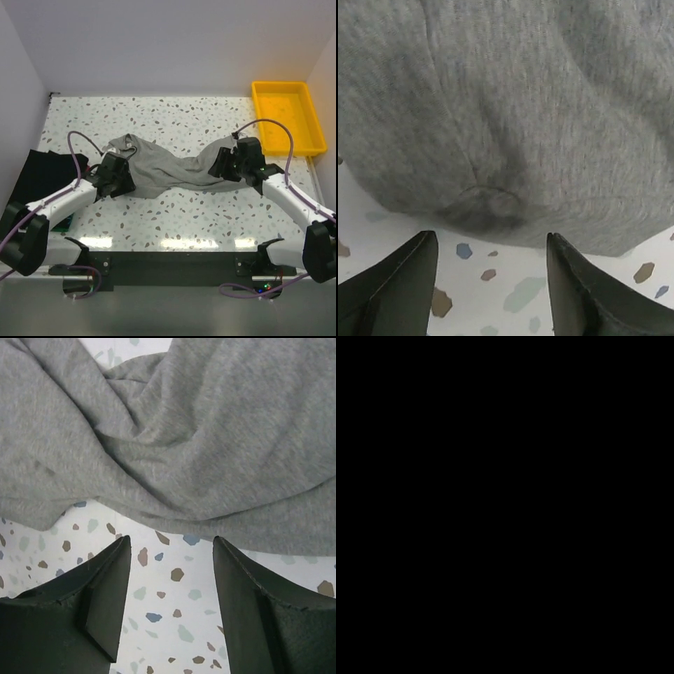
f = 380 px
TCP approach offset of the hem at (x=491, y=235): 2.0 centimetres.
